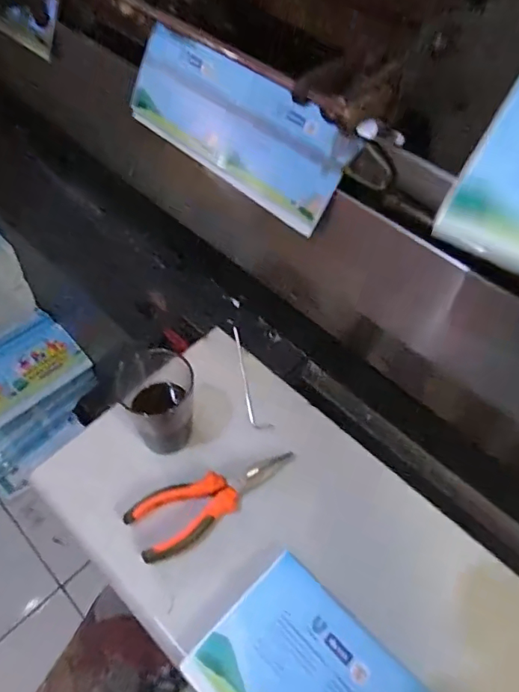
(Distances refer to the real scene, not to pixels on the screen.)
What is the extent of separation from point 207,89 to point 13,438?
2.753 ft

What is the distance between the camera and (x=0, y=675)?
0.929m

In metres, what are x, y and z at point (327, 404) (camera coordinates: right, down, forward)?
(0.096, 0.083, 0.701)

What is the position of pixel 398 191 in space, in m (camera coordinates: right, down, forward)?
(0.137, -0.152, 0.490)

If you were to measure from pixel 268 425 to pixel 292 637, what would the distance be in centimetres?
18.7

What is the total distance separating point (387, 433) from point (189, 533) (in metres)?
0.323

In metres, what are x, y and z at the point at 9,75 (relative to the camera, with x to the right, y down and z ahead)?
(-0.435, -0.470, 0.868)

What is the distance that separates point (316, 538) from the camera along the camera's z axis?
442mm

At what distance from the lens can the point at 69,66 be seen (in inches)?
28.29

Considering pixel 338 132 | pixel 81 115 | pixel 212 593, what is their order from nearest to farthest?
pixel 212 593, pixel 338 132, pixel 81 115

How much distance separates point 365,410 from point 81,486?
0.385m

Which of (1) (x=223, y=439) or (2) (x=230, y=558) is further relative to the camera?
(1) (x=223, y=439)

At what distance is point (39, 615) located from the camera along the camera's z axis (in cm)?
97.6

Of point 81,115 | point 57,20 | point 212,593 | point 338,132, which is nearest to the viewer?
point 212,593

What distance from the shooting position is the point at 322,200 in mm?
510

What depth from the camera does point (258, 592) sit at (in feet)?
1.323

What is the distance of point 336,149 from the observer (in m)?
0.489

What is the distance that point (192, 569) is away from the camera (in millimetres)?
425

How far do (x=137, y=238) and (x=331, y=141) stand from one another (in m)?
0.459

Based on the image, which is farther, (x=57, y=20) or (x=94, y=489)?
(x=57, y=20)

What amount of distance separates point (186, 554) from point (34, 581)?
73.4 cm

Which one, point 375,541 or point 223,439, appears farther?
point 223,439

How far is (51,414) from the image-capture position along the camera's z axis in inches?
44.65
